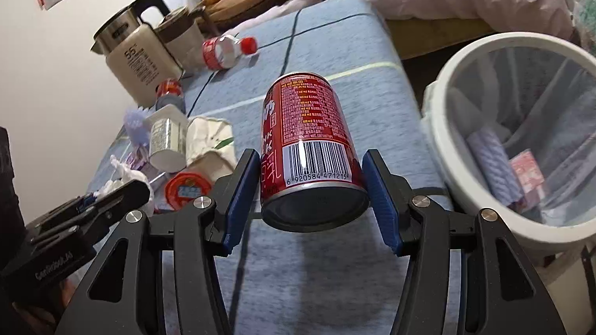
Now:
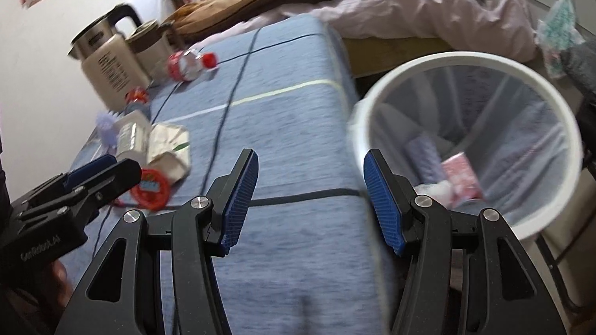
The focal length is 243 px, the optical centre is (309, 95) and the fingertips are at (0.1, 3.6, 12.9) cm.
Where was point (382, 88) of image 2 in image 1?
[452, 70]
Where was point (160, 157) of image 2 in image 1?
[202, 158]
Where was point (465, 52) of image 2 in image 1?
[525, 33]
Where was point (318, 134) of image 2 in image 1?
[391, 124]
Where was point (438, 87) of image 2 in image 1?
[500, 70]
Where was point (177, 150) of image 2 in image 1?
[220, 148]
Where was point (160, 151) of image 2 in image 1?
[201, 150]
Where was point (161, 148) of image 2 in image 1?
[203, 146]
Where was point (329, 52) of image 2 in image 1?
[382, 33]
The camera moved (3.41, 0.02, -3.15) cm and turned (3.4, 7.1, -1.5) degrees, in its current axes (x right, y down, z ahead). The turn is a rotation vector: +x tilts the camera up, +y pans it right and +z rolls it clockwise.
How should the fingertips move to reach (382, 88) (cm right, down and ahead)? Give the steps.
Match in image 1: (452, 70)
Lens distortion: too large to triangulate
Depth ≈ 25.5 cm
Right of the camera ≈ 7.9 cm
Down from the camera ≈ -0.8 cm
From the fingertips = (right, down, depth) − fingertips = (7.9, -0.8, 25.5) − (0.1, 3.6, 12.9) = (7.8, -4.4, 12.6) cm
If I closed now, would that point be between the fingertips? no
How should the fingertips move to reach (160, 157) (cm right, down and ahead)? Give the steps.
Match in image 1: (202, 158)
Lens distortion: too large to triangulate
Depth ≈ 21.6 cm
Right of the camera ≈ -15.7 cm
Down from the camera ≈ 6.6 cm
From the fingertips = (right, down, depth) − fingertips = (-15.7, 6.6, 21.6) − (0.1, 3.6, 12.9) = (-15.8, 3.0, 8.7) cm
If I closed now, would that point be between the fingertips? no
